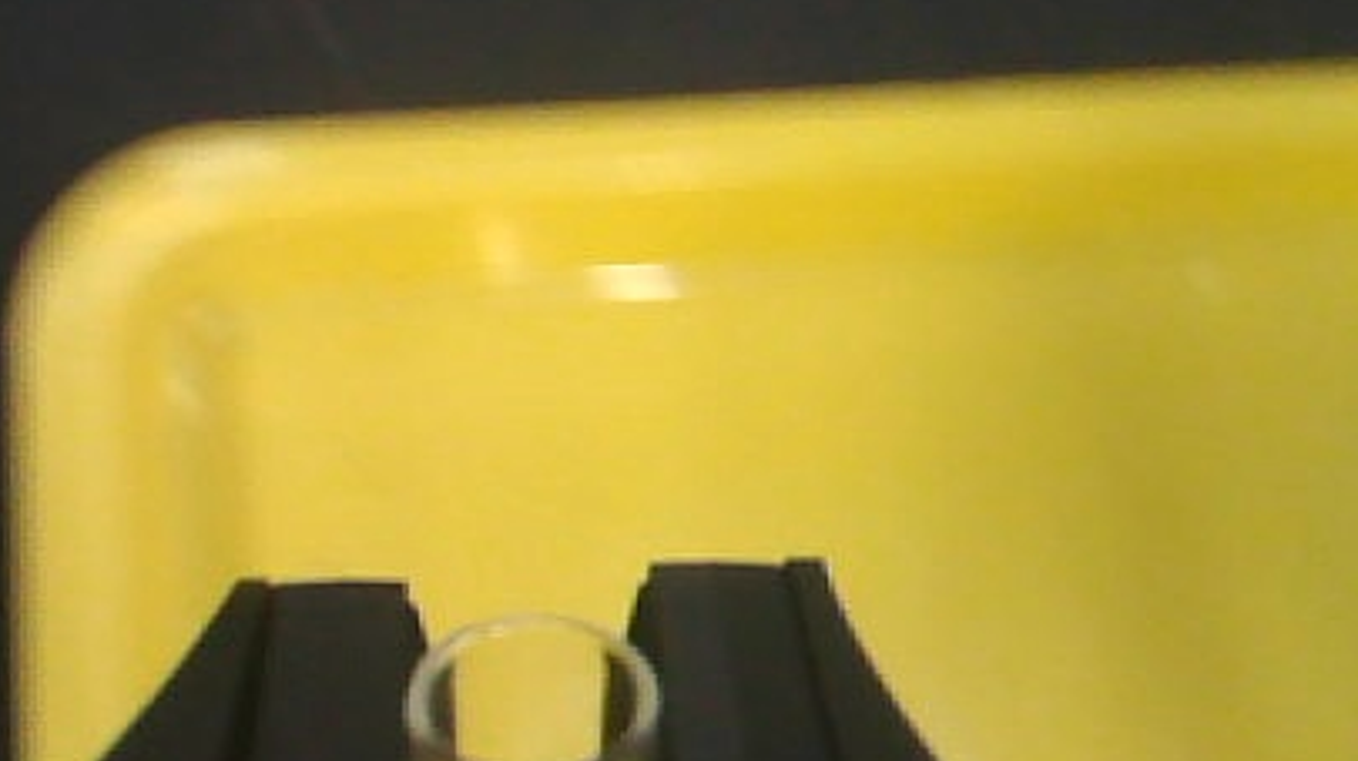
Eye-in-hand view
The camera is 12 inches above the table.
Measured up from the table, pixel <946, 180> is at 1 inch.
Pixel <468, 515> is 0 inches above the table.
